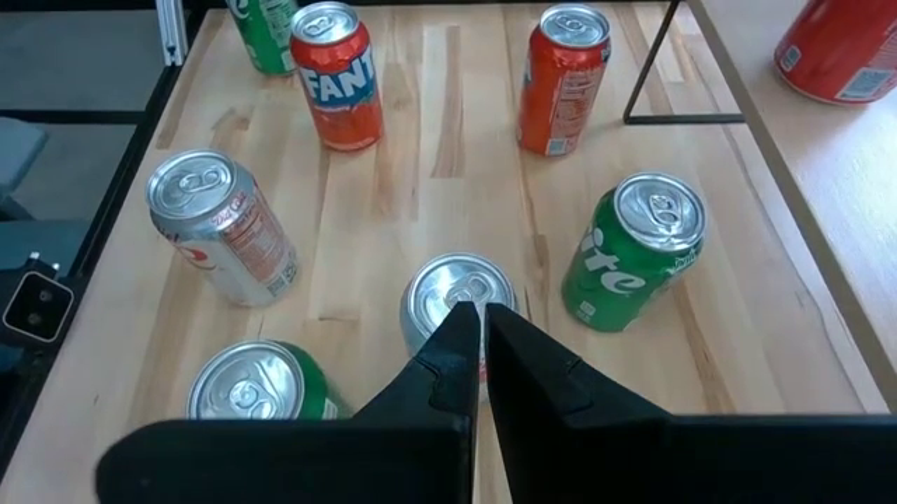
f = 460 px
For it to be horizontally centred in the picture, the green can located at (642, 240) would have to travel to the left.
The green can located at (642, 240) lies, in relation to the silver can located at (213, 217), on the right side of it in the image.
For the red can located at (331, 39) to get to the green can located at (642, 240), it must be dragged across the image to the right.
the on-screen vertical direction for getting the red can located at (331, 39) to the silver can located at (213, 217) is down
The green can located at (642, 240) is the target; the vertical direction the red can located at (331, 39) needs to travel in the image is down.
